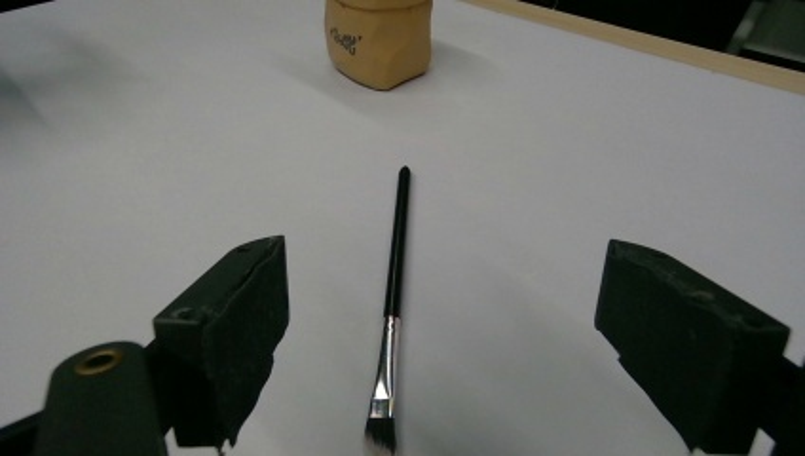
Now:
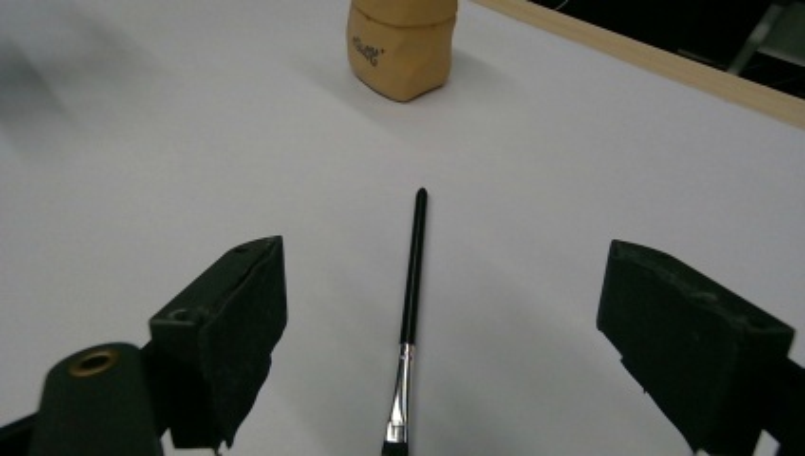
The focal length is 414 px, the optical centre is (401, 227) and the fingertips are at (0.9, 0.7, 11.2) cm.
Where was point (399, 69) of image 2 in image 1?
[377, 55]
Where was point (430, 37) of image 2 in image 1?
[406, 20]
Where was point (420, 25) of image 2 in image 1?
[395, 8]
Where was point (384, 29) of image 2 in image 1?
[359, 14]
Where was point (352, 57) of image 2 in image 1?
[331, 50]
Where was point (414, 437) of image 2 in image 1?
[400, 419]
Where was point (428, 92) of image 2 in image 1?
[409, 80]
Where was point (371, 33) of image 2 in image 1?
[347, 20]
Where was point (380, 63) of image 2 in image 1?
[358, 51]
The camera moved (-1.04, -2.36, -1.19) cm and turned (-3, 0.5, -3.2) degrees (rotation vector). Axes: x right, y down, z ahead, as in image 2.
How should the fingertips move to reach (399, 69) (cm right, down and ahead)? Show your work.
Match in image 1: (377, 55)
Lens distortion: small
With the camera's turn undone = (377, 55) rotated by (3, -0.5, 3.2) degrees = (383, 28)
Disparity in y = 28 - 69 = -41 px
Pixels from centre = 28 - 227 = -199 px
Depth = (focal length · move down - pixels from centre · move ahead) / disparity = (414 · (-2.36) - (-199) · (-1.19)) / (-41) = (-977.04 - 236.81) / (-41) = -1213.85 / (-41) = 29.6 cm
Right of the camera = (x - centre x) · depth / focal length = (399 - 401) · 29.6 / 414 = -0.1 cm
Down from the camera = (y - centre y) · depth / focal length = (69 - 227) · 29.6 / 414 = -11.3 cm
From the fingertips = (right, down, depth) - fingertips = (-0.1, -11.3, 29.6) - (0.9, 0.7, 11.2) = (-1.0, -12.0, 18.4) cm
Would the fingertips close on that exact spot? no
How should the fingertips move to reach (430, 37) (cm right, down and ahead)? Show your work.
Match in image 1: (406, 20)
Lens distortion: small
With the camera's turn undone = (406, 20) rotated by (3, -0.5, 3.2) degrees = (415, -7)
Disparity in y = -7 - 37 = -44 px
Pixels from centre = -7 - 227 = -234 px
Depth = (focal length · move down - pixels from centre · move ahead) / disparity = (414 · (-2.36) - (-234) · (-1.19)) / (-44) = (-977.04 - 278.46) / (-44) = -1255.5 / (-44) = 28.5 cm
Right of the camera ≈ 2.0 cm
Down from the camera ≈ -13.3 cm
From the fingertips = (right, down, depth) - fingertips = (2.0, -13.3, 28.5) - (0.9, 0.7, 11.2) = (1.1, -14.0, 17.3) cm
Would the fingertips close on that exact spot? no
